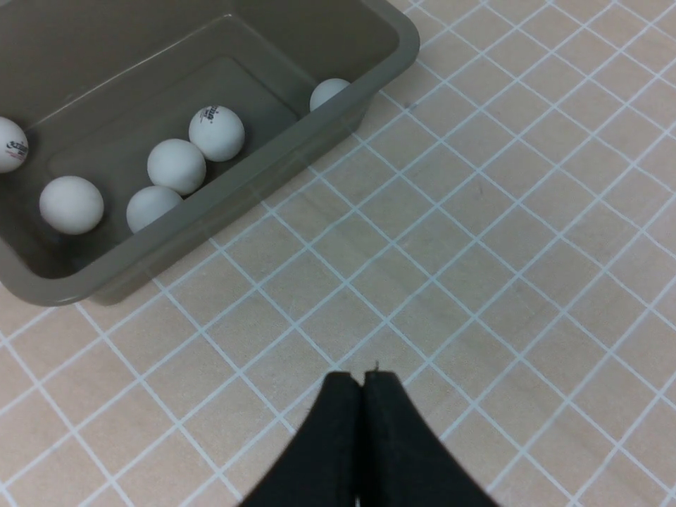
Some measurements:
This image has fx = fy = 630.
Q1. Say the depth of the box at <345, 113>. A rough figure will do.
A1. Looks like 0.40 m.

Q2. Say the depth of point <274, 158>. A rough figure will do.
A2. Looks like 0.38 m.

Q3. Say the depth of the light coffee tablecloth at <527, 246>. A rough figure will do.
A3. Looks like 0.46 m.

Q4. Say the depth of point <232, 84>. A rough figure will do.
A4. Looks like 0.52 m.

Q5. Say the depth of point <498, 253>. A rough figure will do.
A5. Looks like 0.46 m.

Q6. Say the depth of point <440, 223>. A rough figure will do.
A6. Looks like 0.47 m.

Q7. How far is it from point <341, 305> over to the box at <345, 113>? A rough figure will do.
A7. It's about 0.13 m.

